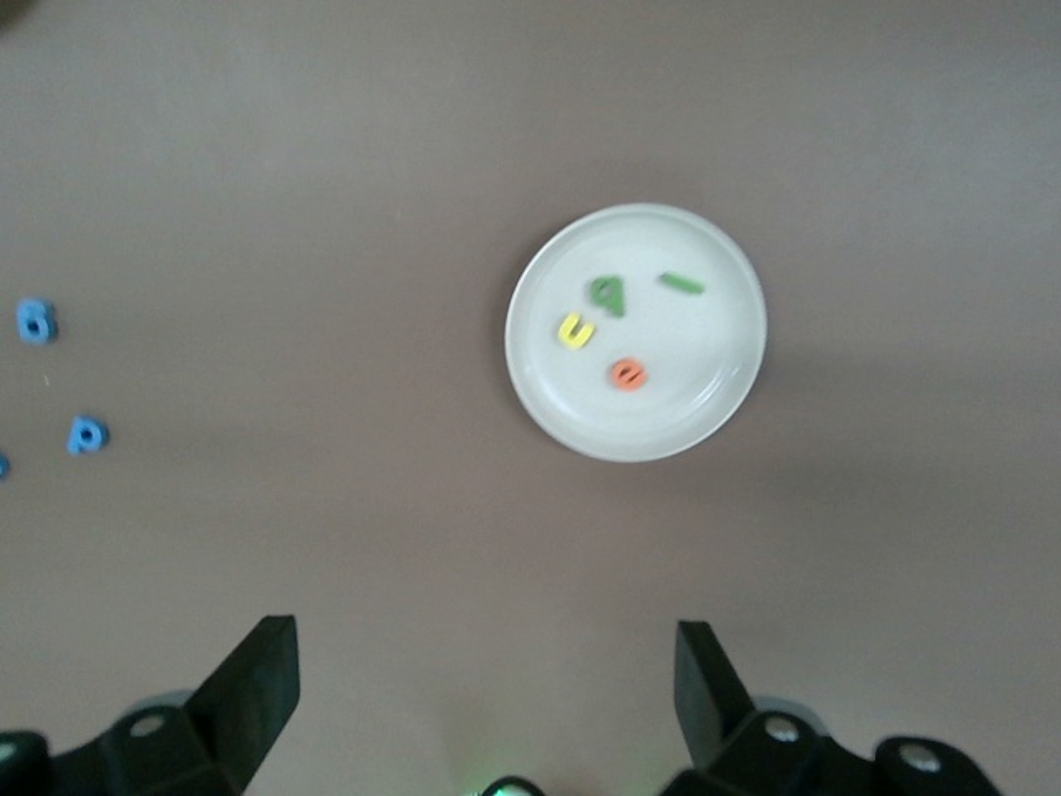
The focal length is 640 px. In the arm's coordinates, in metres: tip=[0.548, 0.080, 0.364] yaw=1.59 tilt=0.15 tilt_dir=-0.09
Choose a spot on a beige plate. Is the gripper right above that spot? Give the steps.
Beige plate: pixel (697, 357)
Spot straight below the gripper: (523, 359)
Offset right in the image ≈ 0.138 m
Offset up in the image ≈ -0.002 m
Image right, in the arm's axes = (cos(yaw), sin(yaw)) = (cos(1.59), sin(1.59)) = (-0.019, 1.000)
Image up, in the arm's axes = (-sin(yaw), cos(yaw)) = (-1.000, -0.019)
Move = offset right · image right + offset up · image up = 0.138 · (-0.019, 1.000) + (-0.002) · (-1.000, -0.019) = (-0.001, 0.138) m
Target = tip + move = (0.548, 0.080) + (-0.001, 0.138) = (0.547, 0.218) m
Length of the move = √((-0.001)² + 0.138²) = 0.138 m
Lined up (within 0.02 m)? 0.138 ≥ 0.02, so no
